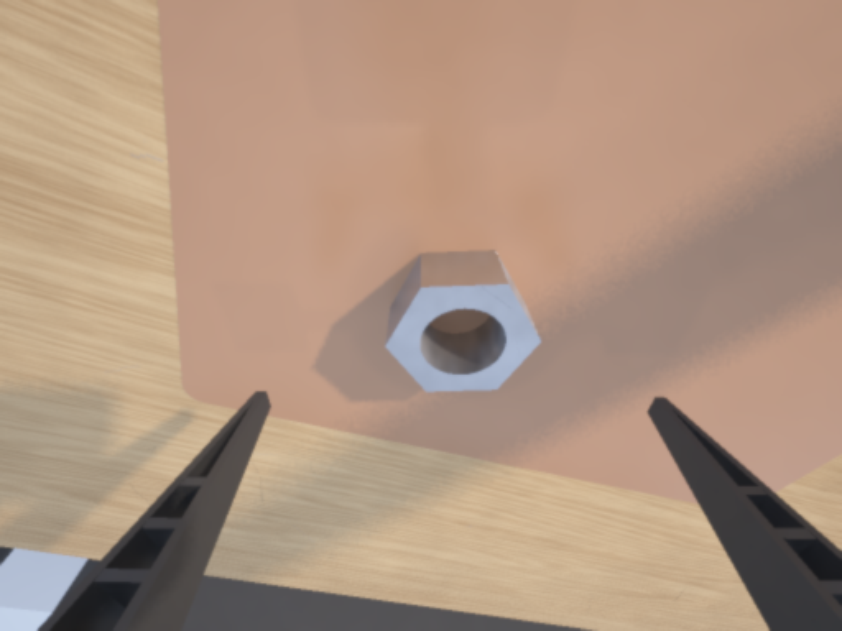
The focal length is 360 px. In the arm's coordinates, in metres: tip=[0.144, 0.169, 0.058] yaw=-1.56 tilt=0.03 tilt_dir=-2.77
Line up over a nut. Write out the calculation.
Nut: pixel (469, 349)
Spot straight below the gripper: (450, 319)
Error right in the image ≈ 0.007 m
Error up in the image ≈ -0.005 m
Image right, in the arm's axes = (cos(yaw), sin(yaw)) = (cos(-1.56), sin(-1.56)) = (0.011, -1.000)
Image up, in the arm's axes = (-sin(yaw), cos(yaw)) = (1.000, 0.011)
Move = error right × image right + error up × image up = 0.007 × (0.011, -1.000) + (-0.005) × (1.000, 0.011) = (-0.005, -0.007) m
New position = tip + move = (0.144, 0.169) + (-0.005, -0.007) = (0.139, 0.162) m
Distance to move = √((-0.005)² + (-0.007)²) = 0.009 m
Lined up to begin with (within 0.02 m)? 0.009 < 0.02, so yes
